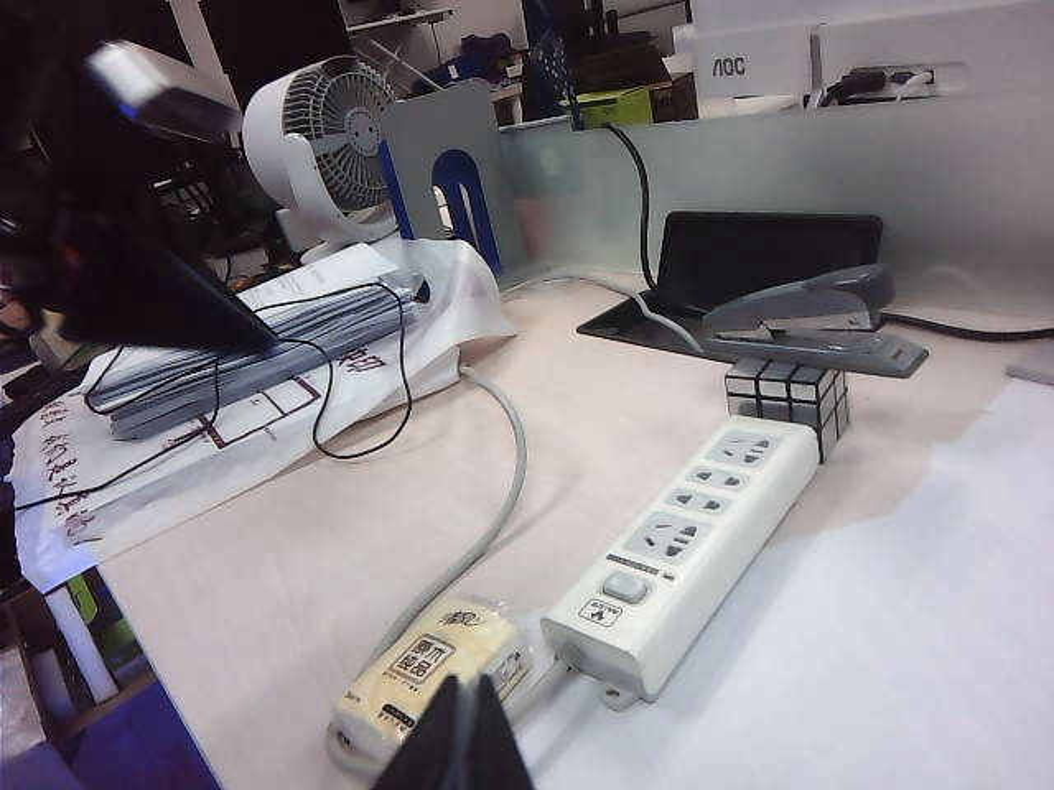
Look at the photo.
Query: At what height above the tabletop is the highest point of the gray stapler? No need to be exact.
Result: Its top is 110mm up.
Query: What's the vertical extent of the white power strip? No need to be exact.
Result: I'd say 38mm.
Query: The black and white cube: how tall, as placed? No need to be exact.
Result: I'd say 57mm.
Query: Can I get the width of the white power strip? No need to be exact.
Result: Around 57mm across.
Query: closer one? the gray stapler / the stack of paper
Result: The gray stapler, it seems.
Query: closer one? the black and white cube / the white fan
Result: The black and white cube is nearer.
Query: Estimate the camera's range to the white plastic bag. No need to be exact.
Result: I'd say 742mm.
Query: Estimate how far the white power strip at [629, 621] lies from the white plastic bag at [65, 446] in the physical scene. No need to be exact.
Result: ~652mm
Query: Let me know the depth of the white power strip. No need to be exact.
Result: Estimated at 334mm.
